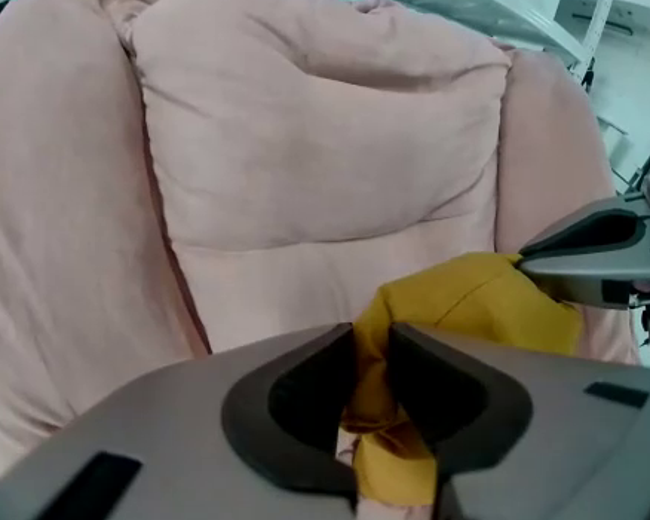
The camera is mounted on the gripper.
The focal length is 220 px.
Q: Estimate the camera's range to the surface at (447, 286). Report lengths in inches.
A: 4.3 inches
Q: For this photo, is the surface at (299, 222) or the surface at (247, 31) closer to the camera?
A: the surface at (247, 31)
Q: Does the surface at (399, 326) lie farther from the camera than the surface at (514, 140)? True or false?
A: false
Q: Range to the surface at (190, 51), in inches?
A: 3.7 inches
